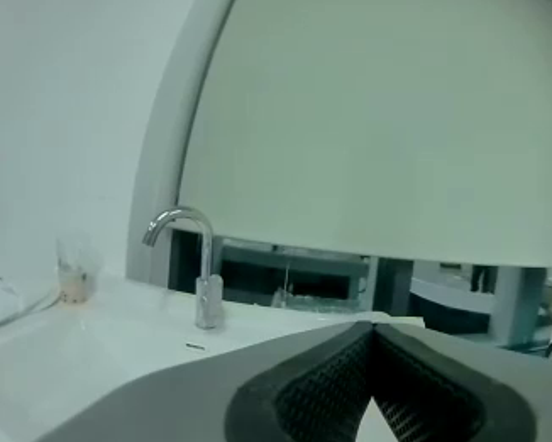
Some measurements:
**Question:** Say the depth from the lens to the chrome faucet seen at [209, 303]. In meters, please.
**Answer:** 0.538 m

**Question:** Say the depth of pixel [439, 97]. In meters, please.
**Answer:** 0.693 m

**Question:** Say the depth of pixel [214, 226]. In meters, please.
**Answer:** 0.836 m

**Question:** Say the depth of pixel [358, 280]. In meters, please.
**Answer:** 1.319 m

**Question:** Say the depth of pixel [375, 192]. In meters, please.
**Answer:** 0.746 m

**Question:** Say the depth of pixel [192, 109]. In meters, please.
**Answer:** 0.837 m

